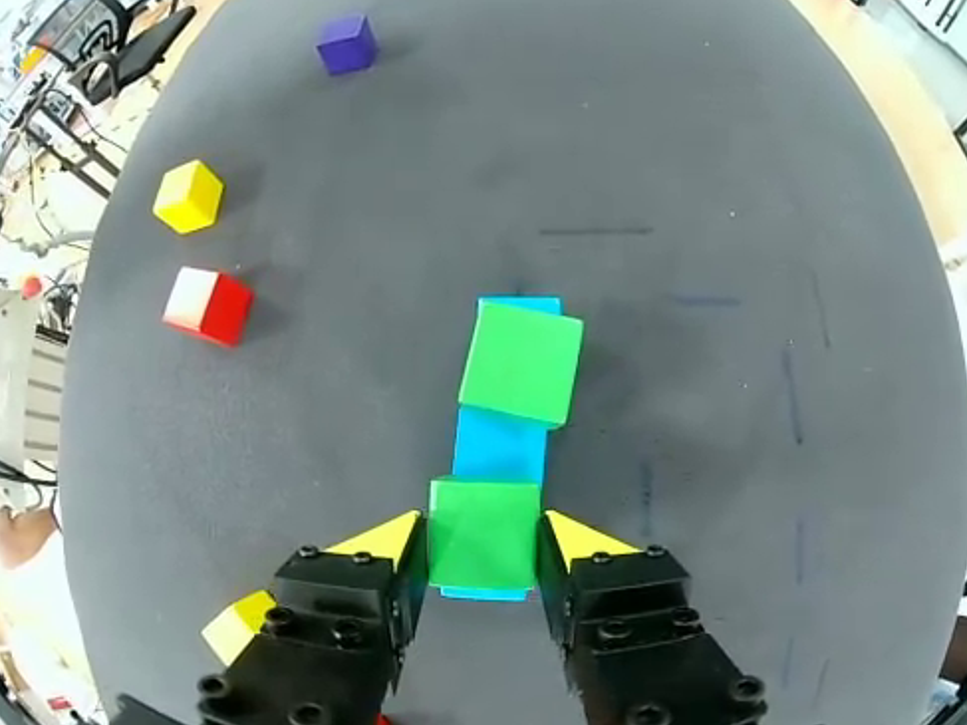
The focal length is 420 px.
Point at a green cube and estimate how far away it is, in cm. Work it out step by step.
Position in the image: (521, 360)
Edges: (471, 351), (575, 376)
Size in the image = sqrt((575 - 471)**2 + (376 - 351)**2) = 107 px
Real size ~ 2.9 cm
Distance from the camera = focal length * real size / size in the image = 420 * 2.9 / 107 = 11.4 cm
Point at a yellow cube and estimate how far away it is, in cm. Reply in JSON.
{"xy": [191, 191], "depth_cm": 17.3}
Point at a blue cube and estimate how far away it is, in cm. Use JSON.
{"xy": [350, 50], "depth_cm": 20.2}
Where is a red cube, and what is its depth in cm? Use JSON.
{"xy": [209, 304], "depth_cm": 15.6}
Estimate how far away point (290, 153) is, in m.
0.205
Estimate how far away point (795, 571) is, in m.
0.144
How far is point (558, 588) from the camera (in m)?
0.079
